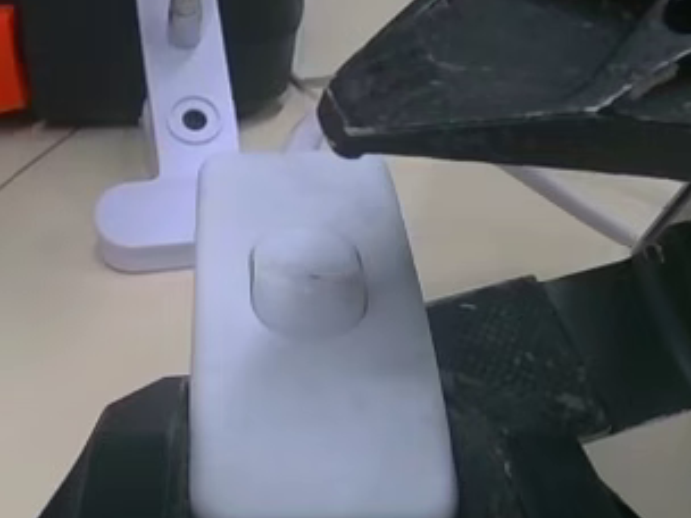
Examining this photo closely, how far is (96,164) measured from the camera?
1.133 feet

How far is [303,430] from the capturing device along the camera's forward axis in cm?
7.8

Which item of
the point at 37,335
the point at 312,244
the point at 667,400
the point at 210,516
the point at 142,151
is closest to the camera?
the point at 210,516

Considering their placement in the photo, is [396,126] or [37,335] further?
[37,335]

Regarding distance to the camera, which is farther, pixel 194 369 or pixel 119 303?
pixel 119 303

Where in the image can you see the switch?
(319, 369)

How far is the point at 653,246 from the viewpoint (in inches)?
6.20

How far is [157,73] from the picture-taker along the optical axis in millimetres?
312

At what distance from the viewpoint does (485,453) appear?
0.252 ft

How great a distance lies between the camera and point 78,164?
1.130 feet

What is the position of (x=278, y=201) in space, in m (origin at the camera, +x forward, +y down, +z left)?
(0.101, -0.006, 0.008)

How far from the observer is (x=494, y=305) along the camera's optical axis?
0.502 feet

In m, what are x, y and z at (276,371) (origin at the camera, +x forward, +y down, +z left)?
(0.084, 0.011, 0.007)

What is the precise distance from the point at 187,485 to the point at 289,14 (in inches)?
12.45

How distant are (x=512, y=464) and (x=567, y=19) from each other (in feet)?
0.119

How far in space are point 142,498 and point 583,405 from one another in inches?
3.64

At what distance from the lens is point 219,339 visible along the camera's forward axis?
86mm

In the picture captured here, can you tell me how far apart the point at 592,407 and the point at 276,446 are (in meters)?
0.083
